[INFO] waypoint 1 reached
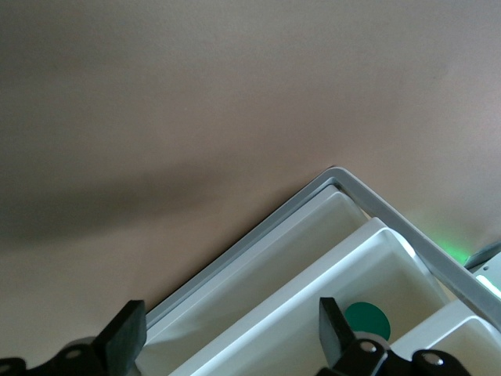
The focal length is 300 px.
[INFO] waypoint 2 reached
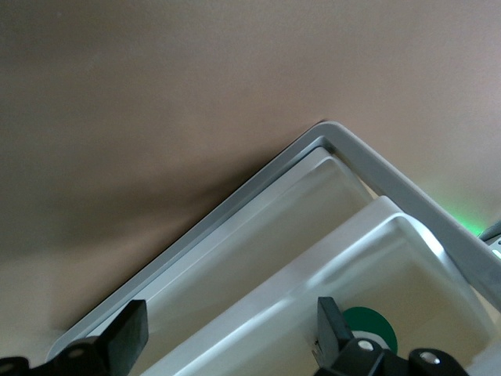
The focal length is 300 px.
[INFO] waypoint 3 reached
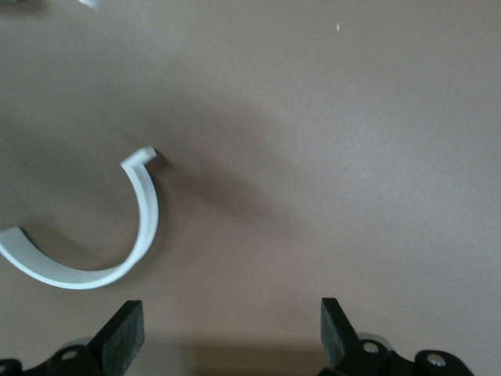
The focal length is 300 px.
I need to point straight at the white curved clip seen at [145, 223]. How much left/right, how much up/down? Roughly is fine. 9 cm to the left, 2 cm up
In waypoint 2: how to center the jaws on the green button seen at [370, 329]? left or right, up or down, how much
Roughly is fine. 8 cm to the right, 3 cm down
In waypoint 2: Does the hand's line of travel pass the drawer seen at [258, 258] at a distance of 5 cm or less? yes
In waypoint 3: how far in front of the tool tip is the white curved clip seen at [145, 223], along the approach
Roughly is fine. 12 cm
